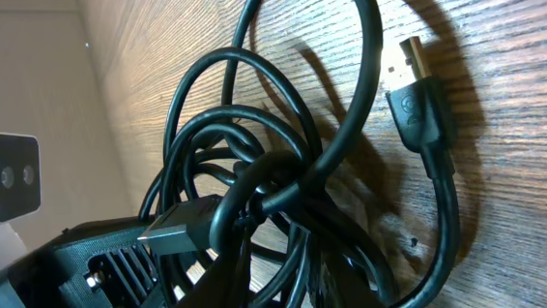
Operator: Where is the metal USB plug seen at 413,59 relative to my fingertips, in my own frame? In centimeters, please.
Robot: Right: 3.6 centimetres, up: 5.4 centimetres, forward: 1.5 centimetres
